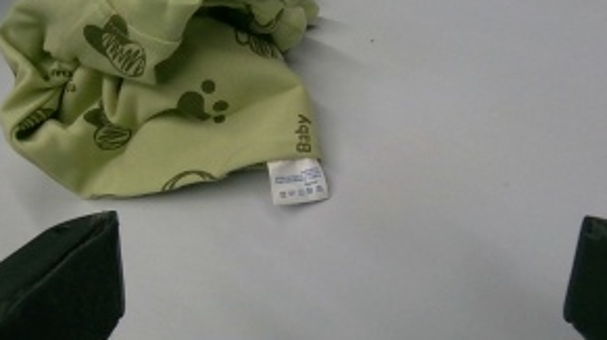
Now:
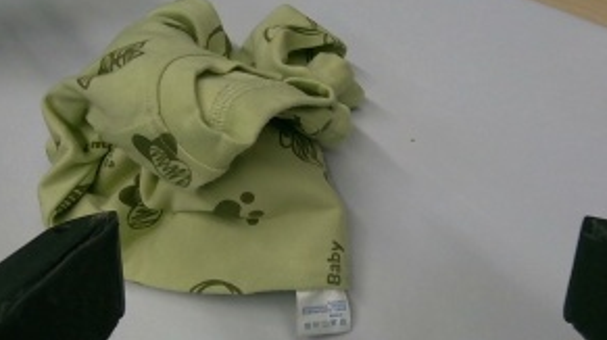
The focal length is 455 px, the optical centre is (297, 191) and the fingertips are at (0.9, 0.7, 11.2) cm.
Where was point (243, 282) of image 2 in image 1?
[213, 167]
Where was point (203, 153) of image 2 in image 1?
[153, 27]
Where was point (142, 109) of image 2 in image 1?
out of view
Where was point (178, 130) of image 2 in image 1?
[125, 9]
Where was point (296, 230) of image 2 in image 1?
[262, 113]
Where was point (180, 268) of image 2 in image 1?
[150, 171]
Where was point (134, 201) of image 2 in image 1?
[100, 122]
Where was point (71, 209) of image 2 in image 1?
[36, 130]
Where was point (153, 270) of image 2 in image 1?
[124, 180]
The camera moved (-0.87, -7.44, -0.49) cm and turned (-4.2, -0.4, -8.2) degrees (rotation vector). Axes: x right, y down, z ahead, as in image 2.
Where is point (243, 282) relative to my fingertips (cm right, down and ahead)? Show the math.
In image 1: (213, 167)
Lens distortion: small
With the camera's turn undone = (213, 167) rotated by (4.2, 0.4, 8.2) degrees = (222, 122)
Disparity in y = 122 - 282 = -160 px
Pixels from centre = 122 - 191 = -69 px
Depth = (focal length × move down - pixels from centre × move ahead) / disparity = (455 × (-7.44) - (-69) × (-0.49)) / (-160) = (-3385.2 - 33.81) / (-160) = -3419.01 / (-160) = 21.4 cm
Right of the camera = (x - centre x) × depth / focal length = (243 - 297) × 21.4 / 455 = -2.5 cm
Down from the camera = (y - centre y) × depth / focal length = (282 - 191) × 21.4 / 455 = 4.3 cm
From the fingertips = (right, down, depth) - fingertips = (-2.5, 4.3, 21.4) - (0.9, 0.7, 11.2) = (-3.4, 3.6, 10.2) cm
Would the fingertips close on that exact spot? no
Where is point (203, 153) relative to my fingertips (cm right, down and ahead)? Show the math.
In image 1: (153, 27)
Lens distortion: small
With the camera's turn undone = (153, 27) rotated by (4.2, 0.4, 8.2) degrees = (180, -31)
Disparity in y = -31 - 153 = -184 px
Pixels from centre = -31 - 191 = -222 px
Depth = (focal length × move down - pixels from centre × move ahead) / disparity = (455 × (-7.44) - (-222) × (-0.49)) / (-184) = (-3385.2 - 108.78) / (-184) = -3493.98 / (-184) = 19.0 cm
Right of the camera = (x - centre x) × depth / focal length = (203 - 297) × 19.0 / 455 = -3.9 cm
Down from the camera = (y - centre y) × depth / focal length = (153 - 191) × 19.0 / 455 = -1.6 cm
From the fingertips = (right, down, depth) - fingertips = (-3.9, -1.6, 19.0) - (0.9, 0.7, 11.2) = (-4.8, -2.3, 7.8) cm
Would the fingertips close on that exact spot? no
